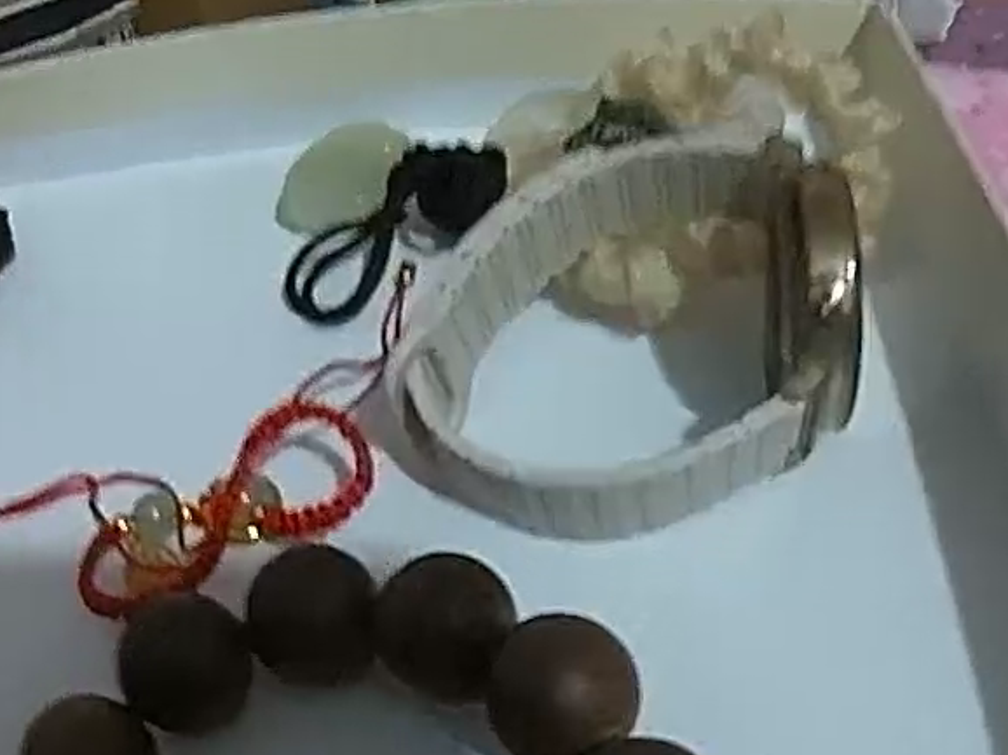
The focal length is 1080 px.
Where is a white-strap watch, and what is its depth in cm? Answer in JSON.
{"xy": [658, 182], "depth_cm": 17.4}
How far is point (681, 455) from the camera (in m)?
0.15
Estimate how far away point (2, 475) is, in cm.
17.4
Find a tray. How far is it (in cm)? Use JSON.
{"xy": [930, 623], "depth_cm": 15.5}
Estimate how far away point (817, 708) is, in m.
0.15
